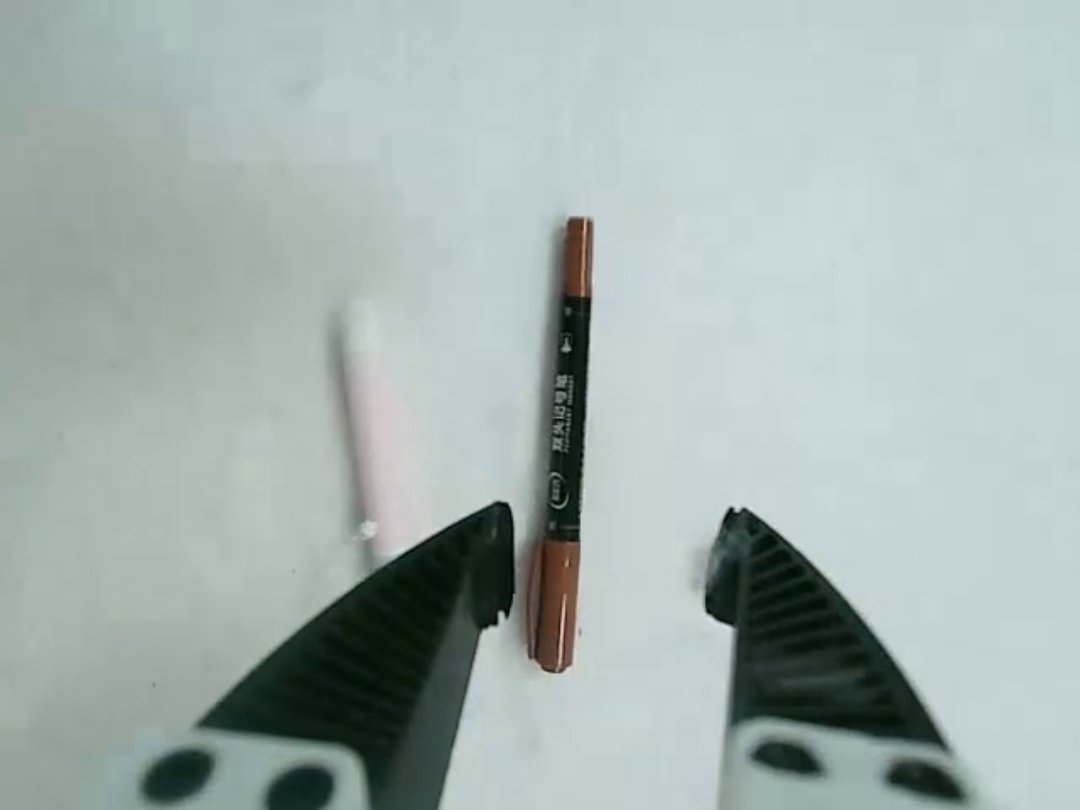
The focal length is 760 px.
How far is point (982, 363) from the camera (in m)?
0.283
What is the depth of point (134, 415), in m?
0.227
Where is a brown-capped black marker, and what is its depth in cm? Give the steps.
Location: (562, 422)
Edges: (550, 672), (569, 220)
Size in pixels = sqrt((569 - 550)^2 + (672 - 220)^2) = 452 px
True size: about 14.5 cm
Depth = focal length * true size / size in pixels = 760 * 14.5 / 452 = 24.4 cm
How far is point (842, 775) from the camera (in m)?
0.077
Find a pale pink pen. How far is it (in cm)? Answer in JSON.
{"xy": [380, 441], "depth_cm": 24.0}
